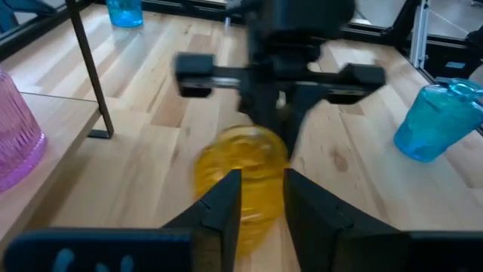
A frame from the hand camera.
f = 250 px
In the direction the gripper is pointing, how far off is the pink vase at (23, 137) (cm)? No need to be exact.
Approximately 7 cm
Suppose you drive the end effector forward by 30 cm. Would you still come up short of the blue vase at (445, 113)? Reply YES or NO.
NO
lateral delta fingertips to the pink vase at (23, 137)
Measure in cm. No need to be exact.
Left 17 cm
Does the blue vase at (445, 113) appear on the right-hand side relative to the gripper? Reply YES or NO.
YES
